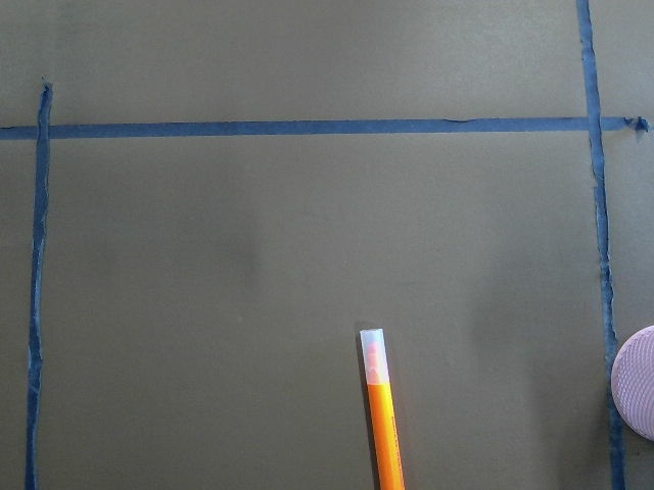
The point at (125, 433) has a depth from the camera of 32 cm.
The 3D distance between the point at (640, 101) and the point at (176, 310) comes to 37 cm.
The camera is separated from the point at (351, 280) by 33 cm.
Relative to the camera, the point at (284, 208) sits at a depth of 34 cm.
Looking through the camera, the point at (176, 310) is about 33 cm away.
